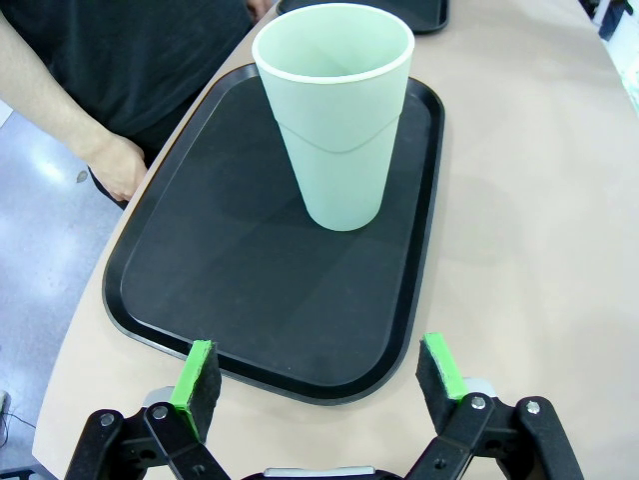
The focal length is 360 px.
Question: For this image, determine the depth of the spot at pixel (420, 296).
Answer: 271 millimeters.

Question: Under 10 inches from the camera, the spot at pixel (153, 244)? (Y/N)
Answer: N.

